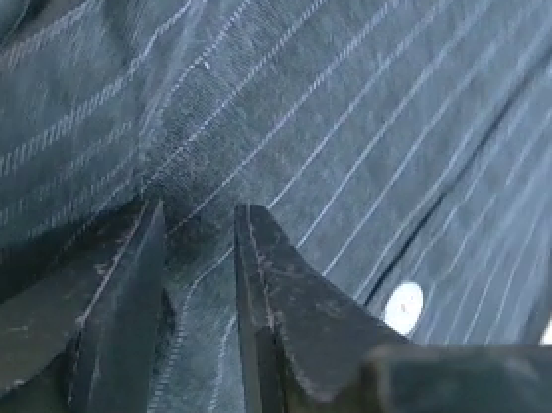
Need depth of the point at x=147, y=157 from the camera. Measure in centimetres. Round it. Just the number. 14
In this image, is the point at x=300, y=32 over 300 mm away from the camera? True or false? false
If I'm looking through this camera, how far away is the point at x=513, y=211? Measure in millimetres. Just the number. 275
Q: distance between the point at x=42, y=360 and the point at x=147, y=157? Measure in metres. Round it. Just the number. 0.07
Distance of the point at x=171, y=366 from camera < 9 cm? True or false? false
